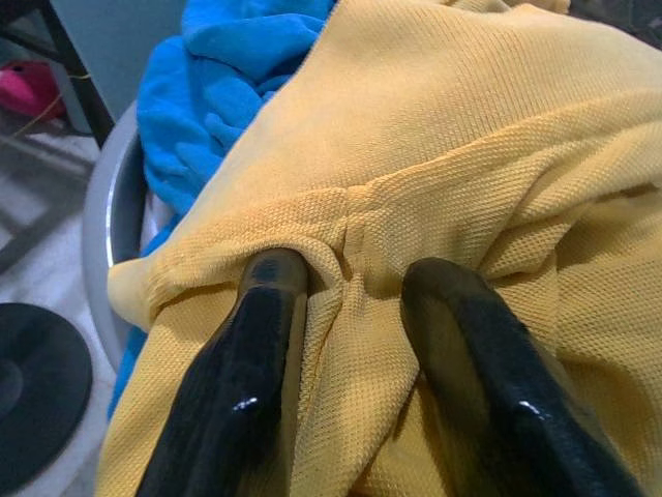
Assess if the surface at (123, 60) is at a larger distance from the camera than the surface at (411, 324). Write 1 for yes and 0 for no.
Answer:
1
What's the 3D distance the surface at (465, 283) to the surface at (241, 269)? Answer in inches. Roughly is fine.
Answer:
Roughly 2 in.
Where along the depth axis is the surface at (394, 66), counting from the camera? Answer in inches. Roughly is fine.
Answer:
Roughly 5 in.
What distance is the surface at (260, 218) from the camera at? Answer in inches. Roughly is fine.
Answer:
Roughly 4 in.
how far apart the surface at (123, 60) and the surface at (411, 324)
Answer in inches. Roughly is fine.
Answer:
Roughly 11 in.
